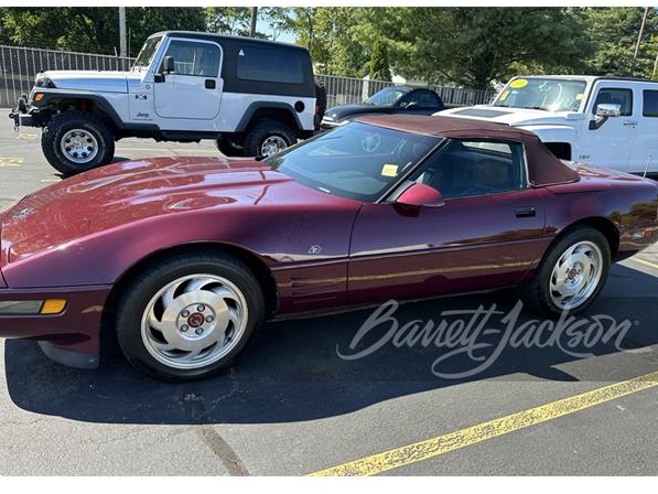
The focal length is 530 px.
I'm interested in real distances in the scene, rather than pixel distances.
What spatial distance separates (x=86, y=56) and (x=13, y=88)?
2656 millimetres

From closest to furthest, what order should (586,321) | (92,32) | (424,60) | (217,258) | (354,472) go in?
(354,472), (217,258), (586,321), (424,60), (92,32)

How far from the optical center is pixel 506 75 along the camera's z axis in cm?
2529

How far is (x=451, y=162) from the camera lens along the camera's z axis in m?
3.52

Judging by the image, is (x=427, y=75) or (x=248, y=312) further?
(x=427, y=75)

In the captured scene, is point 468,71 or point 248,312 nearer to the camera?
point 248,312

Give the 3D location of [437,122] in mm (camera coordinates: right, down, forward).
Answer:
(808, -928, 3970)

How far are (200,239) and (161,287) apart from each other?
11.8 inches

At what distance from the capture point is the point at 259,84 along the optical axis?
8.71m

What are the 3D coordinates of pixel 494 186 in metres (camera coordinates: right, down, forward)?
(1.14, -0.41, 3.66)

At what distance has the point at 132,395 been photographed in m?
2.72

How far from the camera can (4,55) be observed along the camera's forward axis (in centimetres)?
1781

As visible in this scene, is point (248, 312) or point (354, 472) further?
point (248, 312)

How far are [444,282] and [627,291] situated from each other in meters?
2.38

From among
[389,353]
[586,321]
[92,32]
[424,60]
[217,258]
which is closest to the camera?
[217,258]

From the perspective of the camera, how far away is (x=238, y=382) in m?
2.92

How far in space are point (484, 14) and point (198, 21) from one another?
20.2 meters

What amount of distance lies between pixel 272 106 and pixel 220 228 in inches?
257

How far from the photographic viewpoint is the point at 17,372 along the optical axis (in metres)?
2.84

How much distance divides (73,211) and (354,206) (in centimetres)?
157

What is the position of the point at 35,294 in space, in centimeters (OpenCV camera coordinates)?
(-133, 22, 241)

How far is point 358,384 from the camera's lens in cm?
301

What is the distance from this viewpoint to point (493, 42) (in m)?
22.3
